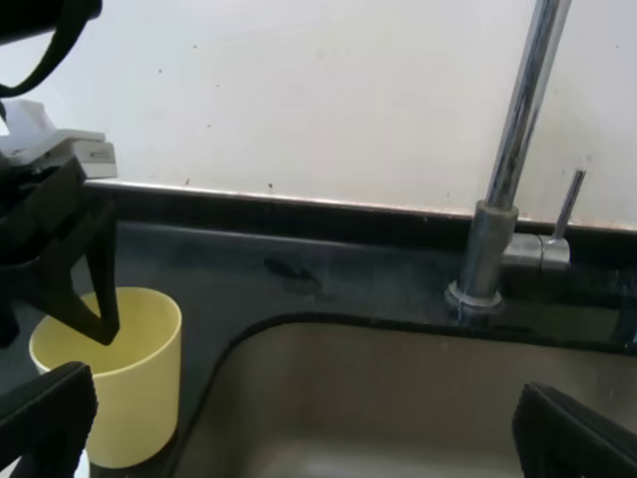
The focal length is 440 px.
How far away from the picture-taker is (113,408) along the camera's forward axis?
221 mm

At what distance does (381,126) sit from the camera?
47.3 cm

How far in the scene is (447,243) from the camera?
0.503 metres

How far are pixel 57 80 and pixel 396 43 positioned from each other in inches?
14.65

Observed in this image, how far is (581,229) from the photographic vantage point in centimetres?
48.5

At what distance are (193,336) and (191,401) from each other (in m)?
0.073

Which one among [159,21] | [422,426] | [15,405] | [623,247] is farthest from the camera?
[623,247]

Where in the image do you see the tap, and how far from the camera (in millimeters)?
(519, 146), 360 millimeters

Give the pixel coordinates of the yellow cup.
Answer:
(141, 372)

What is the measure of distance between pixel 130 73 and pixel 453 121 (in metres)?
0.352

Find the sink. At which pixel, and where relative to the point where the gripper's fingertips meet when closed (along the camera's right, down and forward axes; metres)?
[414,397], offset (0.088, 0.105, 0.289)

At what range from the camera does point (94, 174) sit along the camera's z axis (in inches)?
10.73

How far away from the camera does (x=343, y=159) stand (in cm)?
49.1

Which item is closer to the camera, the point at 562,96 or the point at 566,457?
the point at 566,457

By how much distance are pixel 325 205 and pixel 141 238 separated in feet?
0.727

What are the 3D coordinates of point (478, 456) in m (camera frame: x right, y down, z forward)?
(0.138, 0.187, 0.375)

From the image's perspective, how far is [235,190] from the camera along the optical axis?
1.694ft

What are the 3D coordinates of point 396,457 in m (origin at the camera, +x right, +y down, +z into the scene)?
(0.065, 0.183, 0.362)

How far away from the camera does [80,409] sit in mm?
88

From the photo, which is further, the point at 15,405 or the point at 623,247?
the point at 623,247
